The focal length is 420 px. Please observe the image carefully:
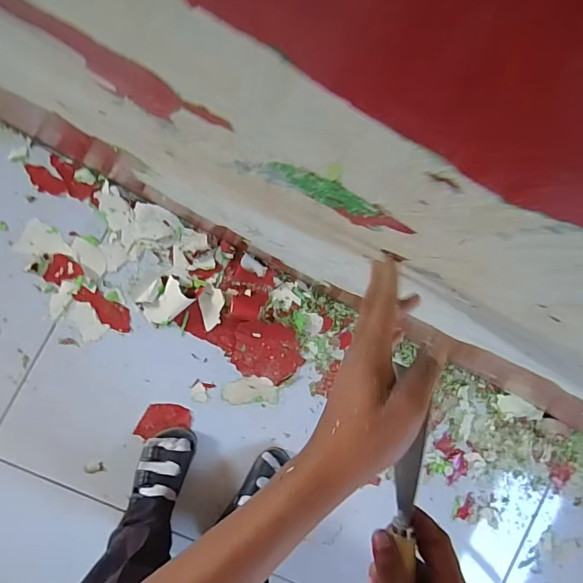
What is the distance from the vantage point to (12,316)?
85.0 cm

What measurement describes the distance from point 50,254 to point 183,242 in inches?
10.54

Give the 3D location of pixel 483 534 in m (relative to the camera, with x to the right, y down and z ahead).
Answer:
(0.468, 0.593, 1.027)

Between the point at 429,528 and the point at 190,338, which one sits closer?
the point at 429,528

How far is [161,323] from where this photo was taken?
891 mm

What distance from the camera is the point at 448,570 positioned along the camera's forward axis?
308 mm

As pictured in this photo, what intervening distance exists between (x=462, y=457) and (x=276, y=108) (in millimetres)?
1041

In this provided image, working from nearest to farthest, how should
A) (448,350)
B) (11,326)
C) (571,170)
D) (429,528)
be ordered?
1. (429,528)
2. (571,170)
3. (11,326)
4. (448,350)

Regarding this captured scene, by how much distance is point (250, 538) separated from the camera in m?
0.236

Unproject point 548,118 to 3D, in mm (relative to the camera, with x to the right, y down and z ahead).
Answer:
(247, -167, 406)

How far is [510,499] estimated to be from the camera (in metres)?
1.028

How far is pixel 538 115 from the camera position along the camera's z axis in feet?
1.358

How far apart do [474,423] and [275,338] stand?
52.1 cm

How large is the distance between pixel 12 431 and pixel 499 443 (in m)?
1.085

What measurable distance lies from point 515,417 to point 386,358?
0.917 m

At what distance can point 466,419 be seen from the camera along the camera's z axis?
100.1cm

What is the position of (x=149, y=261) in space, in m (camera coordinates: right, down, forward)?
(-0.299, -0.063, 0.889)

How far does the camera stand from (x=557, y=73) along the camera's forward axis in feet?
1.299

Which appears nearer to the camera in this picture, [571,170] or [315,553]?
[571,170]

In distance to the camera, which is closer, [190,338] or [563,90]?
[563,90]

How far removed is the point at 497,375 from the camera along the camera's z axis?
39.52 inches

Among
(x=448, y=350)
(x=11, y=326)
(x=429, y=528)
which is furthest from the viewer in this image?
(x=448, y=350)

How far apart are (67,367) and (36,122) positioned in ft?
1.615
